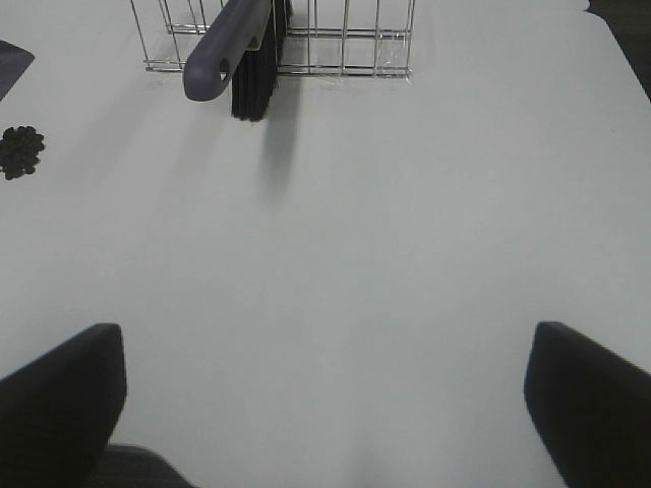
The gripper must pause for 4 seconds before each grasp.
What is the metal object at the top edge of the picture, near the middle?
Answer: It is a wire rack.
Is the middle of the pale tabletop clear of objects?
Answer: Yes, it's clear
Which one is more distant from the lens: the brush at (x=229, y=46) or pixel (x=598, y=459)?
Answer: the brush at (x=229, y=46)
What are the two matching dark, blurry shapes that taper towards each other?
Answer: The gripper's fingers
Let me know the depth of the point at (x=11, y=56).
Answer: 595mm
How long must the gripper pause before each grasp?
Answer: It must pause for 4 seconds.
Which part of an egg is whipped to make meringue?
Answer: The egg white
